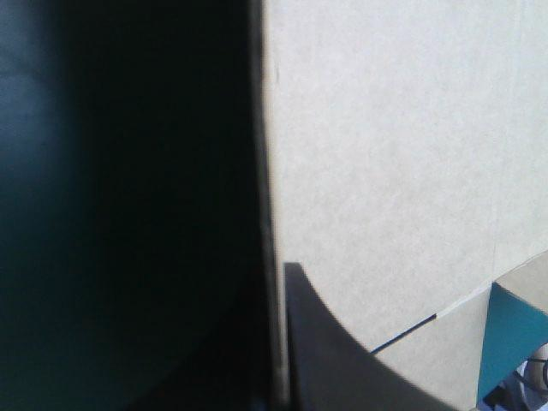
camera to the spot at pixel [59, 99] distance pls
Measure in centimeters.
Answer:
11 cm.
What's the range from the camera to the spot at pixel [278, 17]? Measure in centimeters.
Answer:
15 cm.
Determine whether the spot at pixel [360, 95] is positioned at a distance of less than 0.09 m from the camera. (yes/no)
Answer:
No.
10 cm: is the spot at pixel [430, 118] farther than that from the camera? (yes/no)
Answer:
Yes.
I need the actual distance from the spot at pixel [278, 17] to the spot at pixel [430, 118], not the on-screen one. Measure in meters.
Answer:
0.11 m.
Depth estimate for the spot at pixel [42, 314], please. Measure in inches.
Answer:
5 in.
